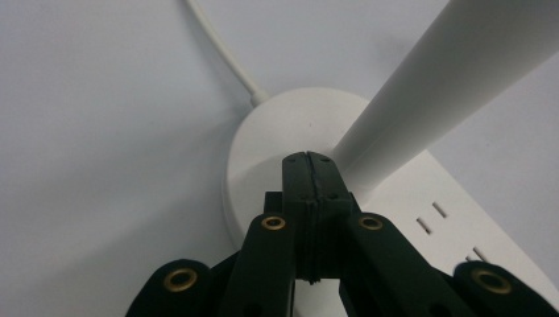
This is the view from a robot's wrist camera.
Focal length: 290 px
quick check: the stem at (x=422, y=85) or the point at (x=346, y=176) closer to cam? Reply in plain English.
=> The stem at (x=422, y=85) sits closer.
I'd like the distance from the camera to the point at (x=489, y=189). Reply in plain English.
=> Roughly 18.0 centimetres from the viewpoint.
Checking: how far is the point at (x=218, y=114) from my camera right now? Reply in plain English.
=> Estimated at 16.0 centimetres.
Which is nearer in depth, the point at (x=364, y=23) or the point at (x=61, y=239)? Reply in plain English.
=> The nearer one is the point at (x=61, y=239).
